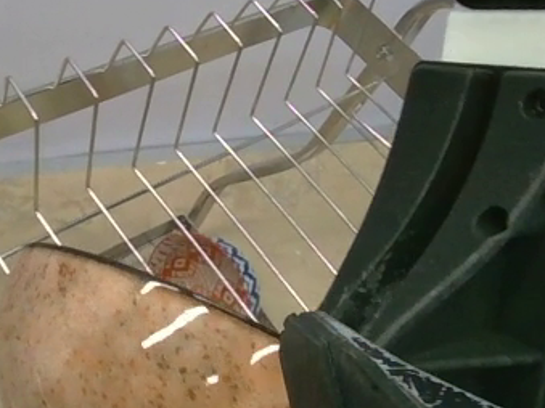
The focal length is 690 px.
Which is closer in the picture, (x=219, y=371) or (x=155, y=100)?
(x=219, y=371)

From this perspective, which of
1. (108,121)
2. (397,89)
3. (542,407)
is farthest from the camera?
(108,121)

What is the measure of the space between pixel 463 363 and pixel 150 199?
60.1 cm

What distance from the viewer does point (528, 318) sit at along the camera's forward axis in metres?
0.203

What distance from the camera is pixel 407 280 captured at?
190 mm

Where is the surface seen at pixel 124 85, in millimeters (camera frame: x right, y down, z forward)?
(-76, -60, 344)

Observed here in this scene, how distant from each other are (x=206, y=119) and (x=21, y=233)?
26.4 cm

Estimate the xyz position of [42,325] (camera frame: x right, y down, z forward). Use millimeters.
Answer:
(-62, 33, 178)

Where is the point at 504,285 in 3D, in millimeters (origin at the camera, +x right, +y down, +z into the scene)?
(62, 22, 204)

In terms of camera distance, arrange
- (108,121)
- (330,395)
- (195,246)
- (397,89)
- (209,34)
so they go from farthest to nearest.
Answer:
(108,121) → (195,246) → (397,89) → (209,34) → (330,395)

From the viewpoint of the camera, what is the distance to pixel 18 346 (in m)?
0.181

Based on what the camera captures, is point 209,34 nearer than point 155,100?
Yes

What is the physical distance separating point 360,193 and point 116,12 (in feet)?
1.326

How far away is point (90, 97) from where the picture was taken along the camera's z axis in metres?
0.331

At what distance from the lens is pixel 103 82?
0.334 m

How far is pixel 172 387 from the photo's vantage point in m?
0.170

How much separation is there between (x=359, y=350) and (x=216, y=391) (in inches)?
2.30

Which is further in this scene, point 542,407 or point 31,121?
point 31,121

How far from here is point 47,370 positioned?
0.572 feet

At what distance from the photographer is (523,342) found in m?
0.204

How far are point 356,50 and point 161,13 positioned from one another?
26.1cm

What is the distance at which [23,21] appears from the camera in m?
0.585

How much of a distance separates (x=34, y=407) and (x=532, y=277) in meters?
0.139
